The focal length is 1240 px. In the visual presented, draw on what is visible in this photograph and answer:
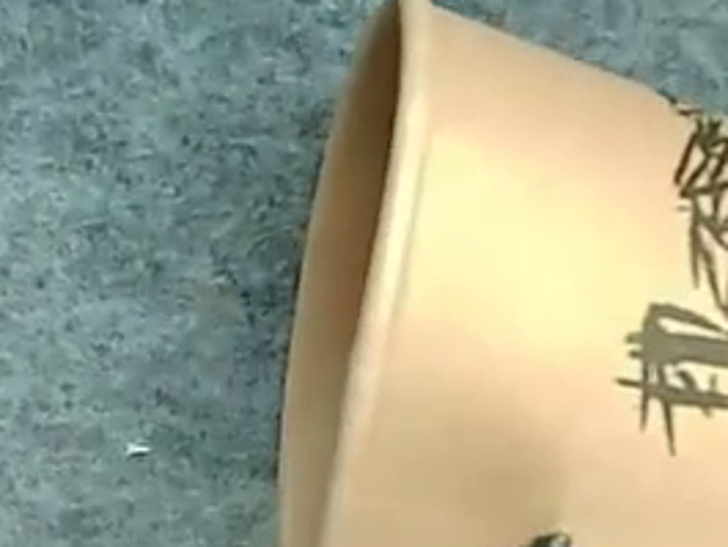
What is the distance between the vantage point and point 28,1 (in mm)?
153

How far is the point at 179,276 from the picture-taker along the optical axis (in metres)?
0.166

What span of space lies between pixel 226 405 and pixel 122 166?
36mm

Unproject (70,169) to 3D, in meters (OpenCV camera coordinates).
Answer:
(-0.038, -0.013, 0.160)

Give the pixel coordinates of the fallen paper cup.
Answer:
[723,441]

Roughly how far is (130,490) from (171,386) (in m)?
0.018

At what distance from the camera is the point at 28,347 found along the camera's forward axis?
16.9 cm

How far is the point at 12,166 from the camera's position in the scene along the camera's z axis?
0.160m

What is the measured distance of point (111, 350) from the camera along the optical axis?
170mm

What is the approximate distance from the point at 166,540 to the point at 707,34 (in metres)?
0.101

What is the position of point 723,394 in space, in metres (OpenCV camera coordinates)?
(0.036, 0.012, 0.125)

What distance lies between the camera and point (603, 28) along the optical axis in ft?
0.512

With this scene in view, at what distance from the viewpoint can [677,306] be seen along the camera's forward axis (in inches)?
4.91

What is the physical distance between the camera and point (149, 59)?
0.156 meters
